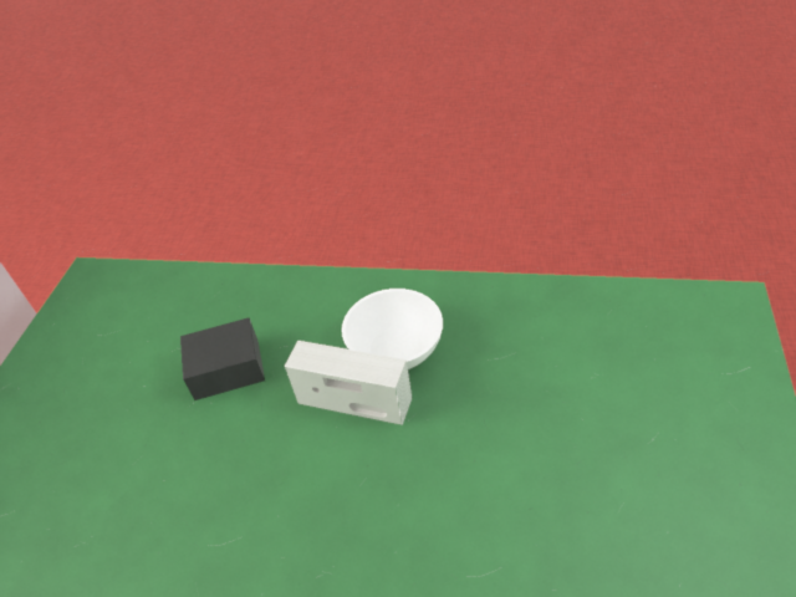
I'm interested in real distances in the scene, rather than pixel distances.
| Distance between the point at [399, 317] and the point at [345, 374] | 121 mm |
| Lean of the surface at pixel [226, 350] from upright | 90° |
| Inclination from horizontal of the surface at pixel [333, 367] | 0° |
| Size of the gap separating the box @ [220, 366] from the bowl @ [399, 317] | 82 mm |
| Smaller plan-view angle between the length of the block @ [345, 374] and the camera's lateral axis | 17° |
